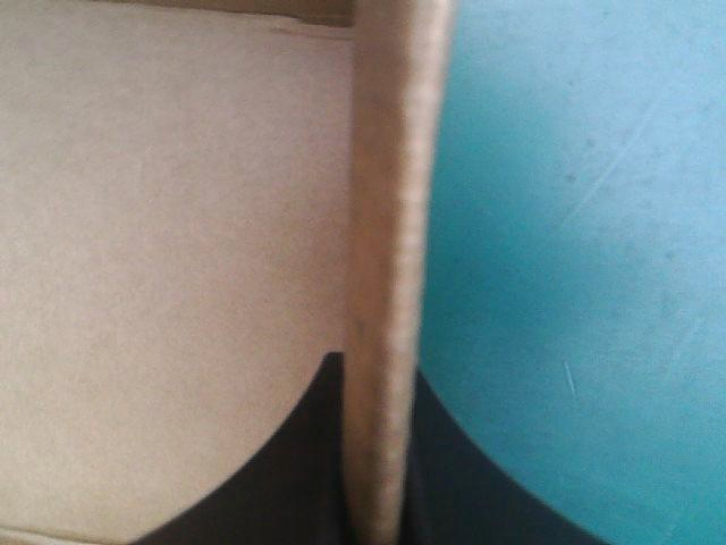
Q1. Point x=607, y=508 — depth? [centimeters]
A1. Its depth is about 16.4 centimetres.

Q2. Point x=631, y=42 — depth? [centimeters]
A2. Its depth is about 13.6 centimetres.

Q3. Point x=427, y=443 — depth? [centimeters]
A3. Its depth is about 8.3 centimetres.

